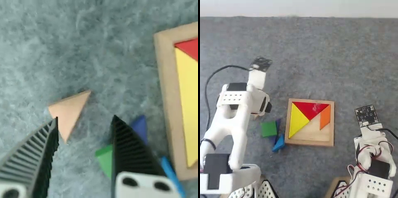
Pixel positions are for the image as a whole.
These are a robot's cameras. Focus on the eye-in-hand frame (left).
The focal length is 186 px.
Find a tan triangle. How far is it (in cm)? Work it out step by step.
Pixel: (69, 111)
Edges: (53, 104), (79, 117)
Span in pixels = sqrt((79 - 53)^2 + (117 - 104)^2) = 29 px
Real span: about 2.3 cm
Depth = focal length * real span / span in pixels = 186 * 2.3 / 29 = 14.8 cm
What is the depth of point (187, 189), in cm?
16.9
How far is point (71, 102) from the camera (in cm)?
14.3
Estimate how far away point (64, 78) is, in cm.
14.5
